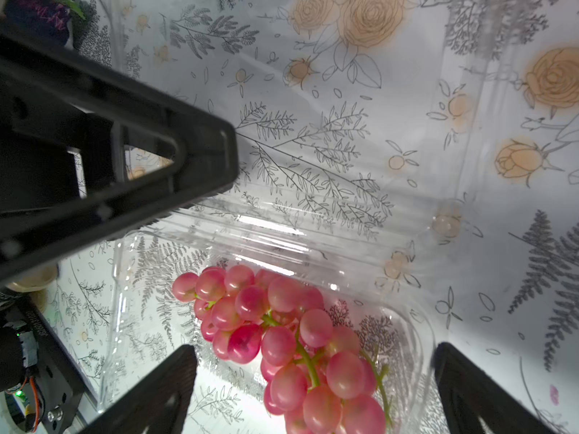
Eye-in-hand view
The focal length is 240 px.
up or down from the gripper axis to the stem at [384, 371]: down
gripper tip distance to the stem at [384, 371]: 7.3 cm
